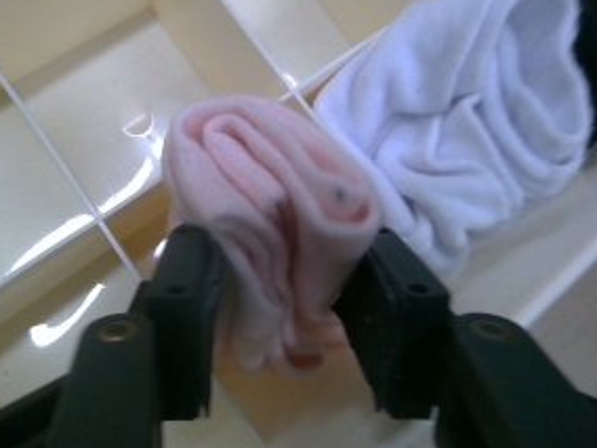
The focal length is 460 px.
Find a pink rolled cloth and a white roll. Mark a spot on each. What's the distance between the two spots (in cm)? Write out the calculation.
Pink rolled cloth: at (278, 217), depth ≈ 8.2 cm
White roll: at (474, 110), depth ≈ 11.1 cm
Gap across the image ≈ 5.8 cm
Depth gap = 11.1 - 8.2 = 2.9 cm
Distance = sqrt(gap across the image^2 + depth gap^2) = sqrt(5.8^2 + 2.9^2) = 6.5 cm
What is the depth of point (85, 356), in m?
0.061
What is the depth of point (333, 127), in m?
0.123
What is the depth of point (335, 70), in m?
0.122
